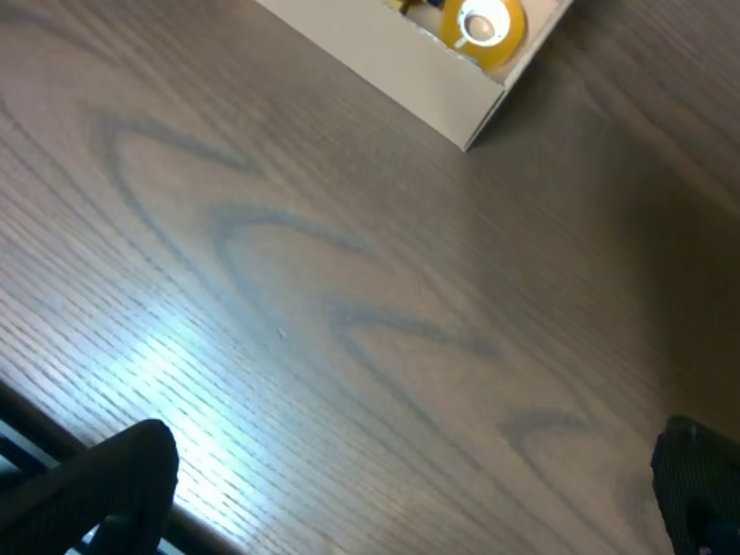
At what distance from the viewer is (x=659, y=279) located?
13.12 inches

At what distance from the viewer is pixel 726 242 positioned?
1.102 ft

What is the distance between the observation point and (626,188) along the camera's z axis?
1.104 feet

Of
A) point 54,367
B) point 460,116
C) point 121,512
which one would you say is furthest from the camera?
point 54,367

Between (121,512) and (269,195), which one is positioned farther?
(269,195)

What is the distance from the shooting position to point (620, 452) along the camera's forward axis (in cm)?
32.6

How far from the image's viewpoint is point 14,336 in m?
0.32

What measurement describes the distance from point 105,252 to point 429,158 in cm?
21.6

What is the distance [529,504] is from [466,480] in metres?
0.05

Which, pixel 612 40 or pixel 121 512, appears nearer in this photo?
pixel 121 512

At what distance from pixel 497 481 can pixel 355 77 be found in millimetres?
284

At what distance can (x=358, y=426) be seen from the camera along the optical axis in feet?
1.06

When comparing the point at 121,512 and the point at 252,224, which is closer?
the point at 121,512

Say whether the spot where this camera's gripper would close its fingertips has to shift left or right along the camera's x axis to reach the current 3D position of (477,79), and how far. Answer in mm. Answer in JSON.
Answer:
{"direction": "right", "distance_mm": 45}

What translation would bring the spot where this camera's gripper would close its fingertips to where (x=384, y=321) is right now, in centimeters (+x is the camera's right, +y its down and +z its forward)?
(0.3, -0.6, 23.3)

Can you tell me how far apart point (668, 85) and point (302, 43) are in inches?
10.21

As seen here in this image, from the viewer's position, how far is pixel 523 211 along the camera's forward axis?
33.4cm

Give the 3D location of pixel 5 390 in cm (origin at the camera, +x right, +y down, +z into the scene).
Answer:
(-22.1, 6.9, 32.0)

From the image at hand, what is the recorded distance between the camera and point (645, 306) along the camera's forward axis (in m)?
0.33

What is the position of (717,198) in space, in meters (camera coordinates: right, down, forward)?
(0.249, -0.057, 0.337)

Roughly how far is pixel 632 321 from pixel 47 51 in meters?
0.42

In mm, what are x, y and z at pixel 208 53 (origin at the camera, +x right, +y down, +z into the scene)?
(-105, -147, 334)

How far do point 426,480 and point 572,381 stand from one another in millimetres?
118

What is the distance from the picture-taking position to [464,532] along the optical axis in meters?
0.32

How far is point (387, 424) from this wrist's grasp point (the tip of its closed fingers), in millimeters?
238

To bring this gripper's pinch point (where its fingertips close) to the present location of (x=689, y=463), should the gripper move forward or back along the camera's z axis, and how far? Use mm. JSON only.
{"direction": "back", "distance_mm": 17}

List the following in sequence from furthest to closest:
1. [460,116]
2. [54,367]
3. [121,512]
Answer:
[54,367], [460,116], [121,512]
